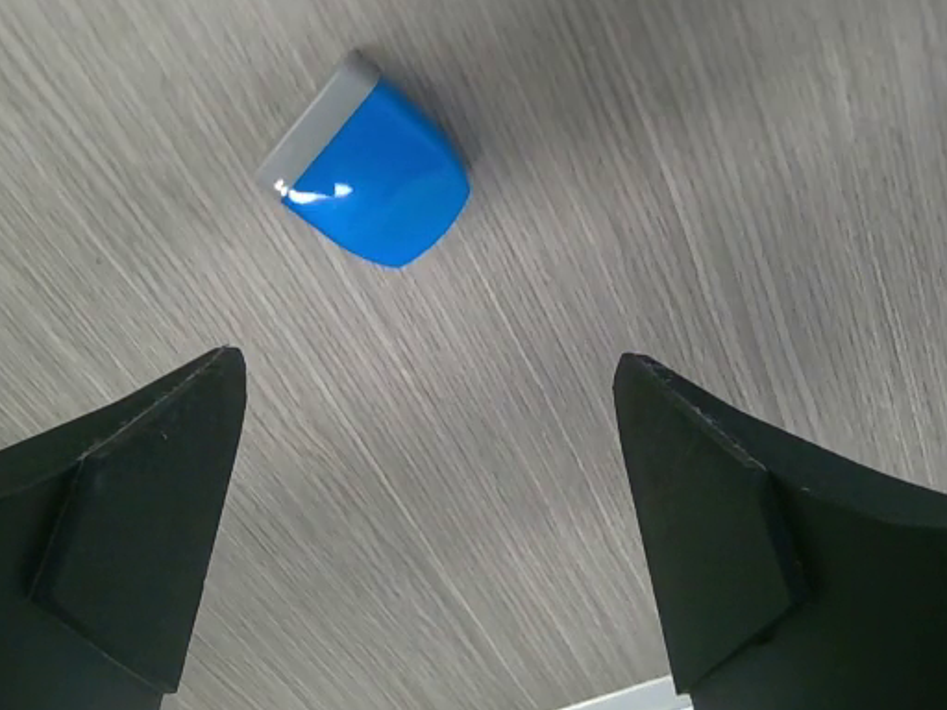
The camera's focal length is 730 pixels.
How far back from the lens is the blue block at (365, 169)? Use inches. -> 8 in
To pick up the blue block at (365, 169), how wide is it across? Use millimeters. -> 50 mm
